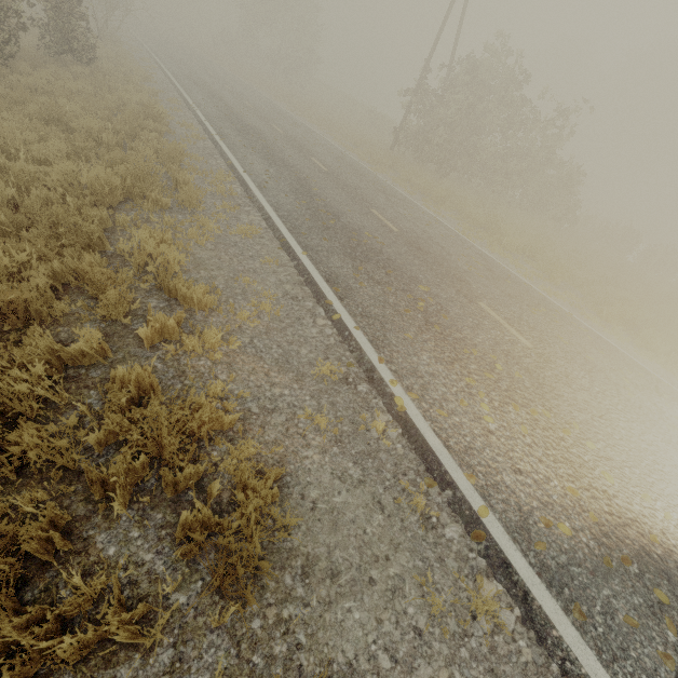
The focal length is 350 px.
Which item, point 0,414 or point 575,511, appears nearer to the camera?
point 0,414

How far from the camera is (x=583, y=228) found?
21441 millimetres

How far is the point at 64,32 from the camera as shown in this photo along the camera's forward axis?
12.6 metres

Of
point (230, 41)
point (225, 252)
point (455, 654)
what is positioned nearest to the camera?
point (455, 654)

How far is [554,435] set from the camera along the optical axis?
195 inches

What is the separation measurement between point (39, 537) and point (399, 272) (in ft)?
22.9

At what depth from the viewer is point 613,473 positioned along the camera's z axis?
469 centimetres

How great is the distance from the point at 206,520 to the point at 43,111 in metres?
11.2

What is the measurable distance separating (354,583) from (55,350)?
3.78m

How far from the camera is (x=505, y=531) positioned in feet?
11.8

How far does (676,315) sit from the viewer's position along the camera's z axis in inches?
496

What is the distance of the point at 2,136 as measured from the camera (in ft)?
23.2

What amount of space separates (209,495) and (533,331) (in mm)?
7100

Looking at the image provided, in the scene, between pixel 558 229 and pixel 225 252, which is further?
pixel 558 229

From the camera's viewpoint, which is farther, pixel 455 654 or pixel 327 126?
pixel 327 126

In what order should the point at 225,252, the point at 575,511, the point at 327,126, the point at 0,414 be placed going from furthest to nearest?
the point at 327,126, the point at 225,252, the point at 575,511, the point at 0,414

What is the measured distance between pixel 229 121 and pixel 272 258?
11.5 m

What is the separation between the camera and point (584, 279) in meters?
12.9

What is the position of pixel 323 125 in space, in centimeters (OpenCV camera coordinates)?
(-108, -1476, 2383)

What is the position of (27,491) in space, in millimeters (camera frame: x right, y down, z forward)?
(-2563, 1256, 2833)
